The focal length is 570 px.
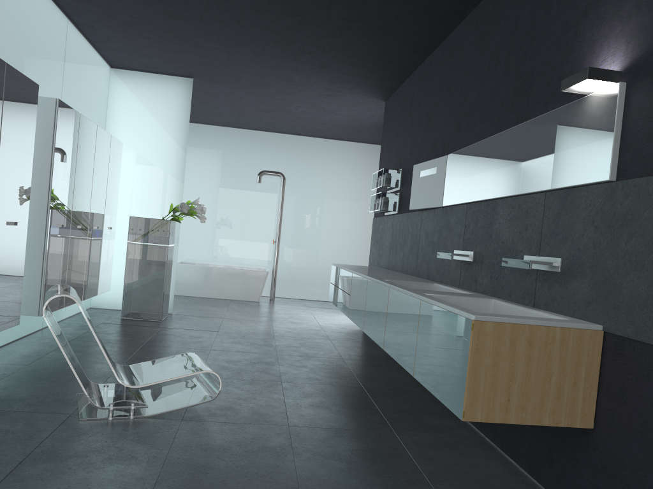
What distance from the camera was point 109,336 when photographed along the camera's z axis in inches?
270

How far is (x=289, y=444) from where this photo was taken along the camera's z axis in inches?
150

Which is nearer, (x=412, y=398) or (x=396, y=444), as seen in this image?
(x=396, y=444)

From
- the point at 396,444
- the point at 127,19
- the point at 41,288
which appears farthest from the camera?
the point at 127,19

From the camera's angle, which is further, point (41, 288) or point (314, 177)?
point (314, 177)

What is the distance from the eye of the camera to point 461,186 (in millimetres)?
5299

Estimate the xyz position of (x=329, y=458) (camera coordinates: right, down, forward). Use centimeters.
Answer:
(2, 130, 364)

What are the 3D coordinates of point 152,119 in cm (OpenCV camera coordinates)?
(-275, -217, 890)

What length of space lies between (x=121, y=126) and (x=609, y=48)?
7.46 meters

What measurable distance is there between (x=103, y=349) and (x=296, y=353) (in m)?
3.23

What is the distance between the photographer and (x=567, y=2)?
3739 millimetres

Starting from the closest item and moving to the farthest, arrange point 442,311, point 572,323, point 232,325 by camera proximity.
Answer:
point 572,323 < point 442,311 < point 232,325

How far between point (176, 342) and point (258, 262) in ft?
20.4

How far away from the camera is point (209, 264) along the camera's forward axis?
11.8m

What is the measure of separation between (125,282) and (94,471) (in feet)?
17.6

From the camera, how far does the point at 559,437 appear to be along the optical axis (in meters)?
3.36

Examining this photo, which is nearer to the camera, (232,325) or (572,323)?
(572,323)

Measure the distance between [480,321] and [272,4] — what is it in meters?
4.36

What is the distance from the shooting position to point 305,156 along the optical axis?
1304 cm

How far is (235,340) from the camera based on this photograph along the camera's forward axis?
7369mm

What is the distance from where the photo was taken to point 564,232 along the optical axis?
3483mm

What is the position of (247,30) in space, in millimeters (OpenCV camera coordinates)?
(-938, -2673, 6678)

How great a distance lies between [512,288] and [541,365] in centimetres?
120
